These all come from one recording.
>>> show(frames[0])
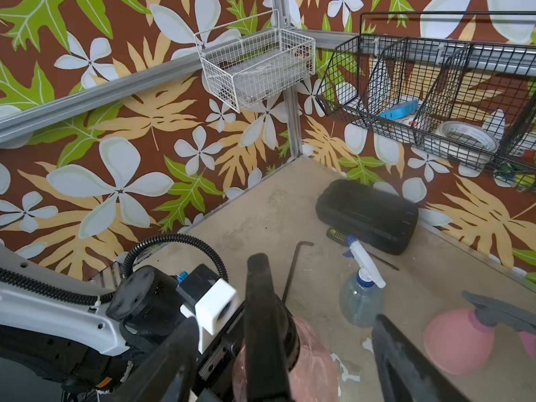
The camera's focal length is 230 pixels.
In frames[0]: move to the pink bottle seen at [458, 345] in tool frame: 27.0 centimeters to the right; 25.7 centimeters down; 16.0 centimeters forward
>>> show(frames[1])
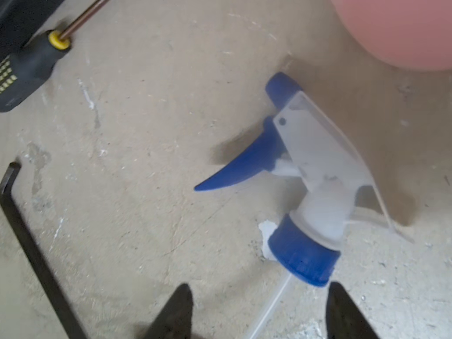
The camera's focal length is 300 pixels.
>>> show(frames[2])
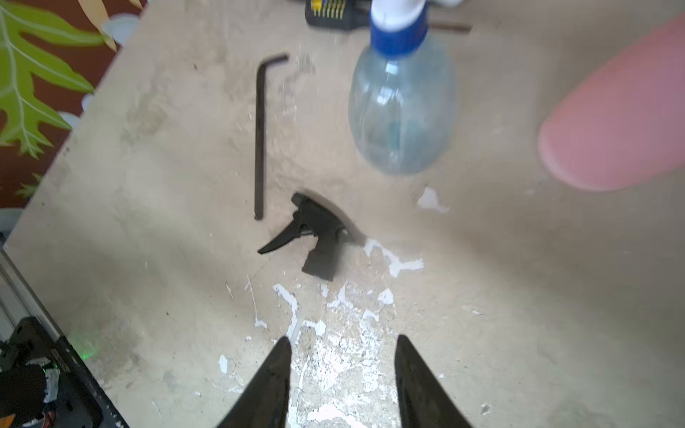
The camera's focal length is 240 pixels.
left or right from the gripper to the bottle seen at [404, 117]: right
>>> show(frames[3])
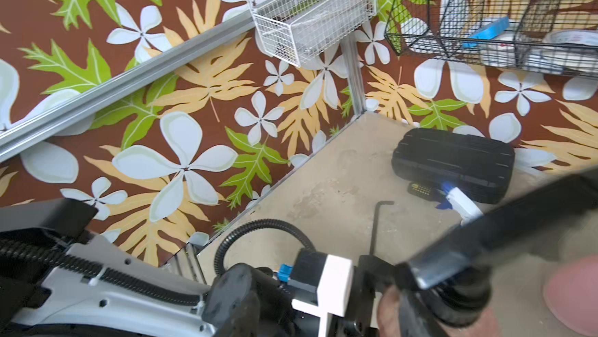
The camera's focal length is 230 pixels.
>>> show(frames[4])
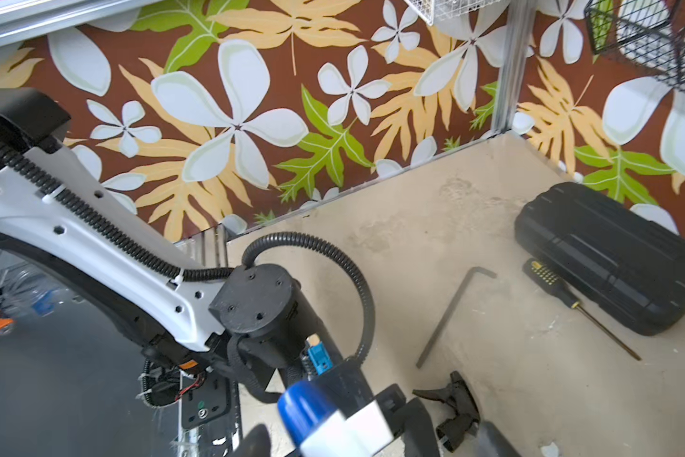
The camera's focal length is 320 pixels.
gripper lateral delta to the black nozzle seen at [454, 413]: 11.3 centimeters to the right
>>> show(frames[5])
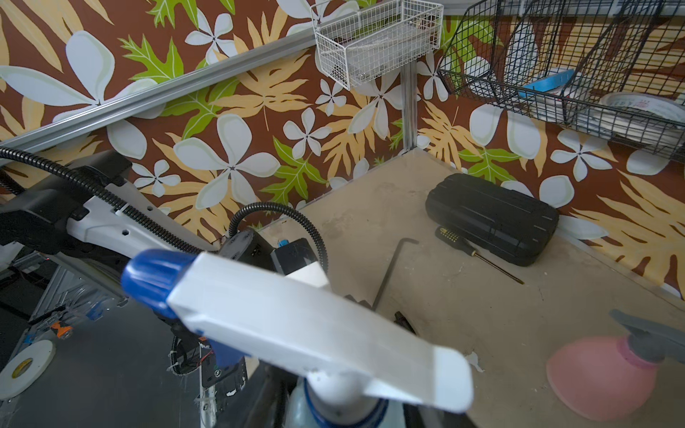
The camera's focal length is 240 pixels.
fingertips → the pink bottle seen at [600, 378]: 39.3 centimeters
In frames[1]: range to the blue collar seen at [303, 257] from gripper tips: 3.5 centimeters
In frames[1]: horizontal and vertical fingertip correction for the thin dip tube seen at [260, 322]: 0.1 centimeters to the right; 7.3 centimeters down
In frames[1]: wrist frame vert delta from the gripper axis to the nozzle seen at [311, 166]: 1.5 centimeters up
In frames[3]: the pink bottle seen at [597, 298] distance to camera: 29.3 centimeters
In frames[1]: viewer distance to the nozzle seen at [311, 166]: 13.4 centimeters
